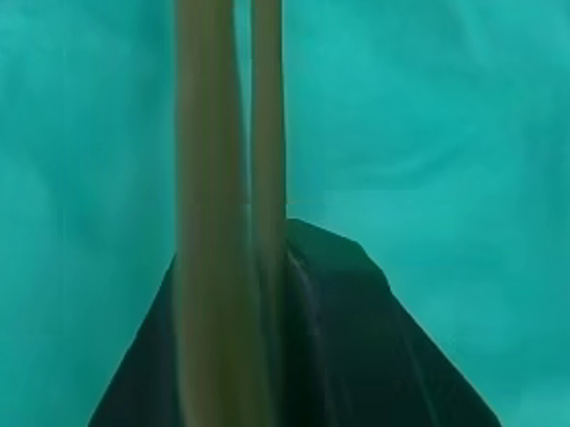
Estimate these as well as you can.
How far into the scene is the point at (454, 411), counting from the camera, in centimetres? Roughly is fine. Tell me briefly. Along the camera's viewing axis, the point at (454, 411) is 7 centimetres out.
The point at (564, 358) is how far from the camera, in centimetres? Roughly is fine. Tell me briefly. The distance from the camera to the point at (564, 358) is 14 centimetres.
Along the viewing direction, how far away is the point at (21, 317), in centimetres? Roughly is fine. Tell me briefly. The camera sees the point at (21, 317) at a depth of 15 centimetres.
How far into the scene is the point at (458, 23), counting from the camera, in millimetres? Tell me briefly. The point at (458, 23) lies at roughly 155 millimetres from the camera.
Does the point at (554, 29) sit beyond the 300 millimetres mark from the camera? no
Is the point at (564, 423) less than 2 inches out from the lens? no
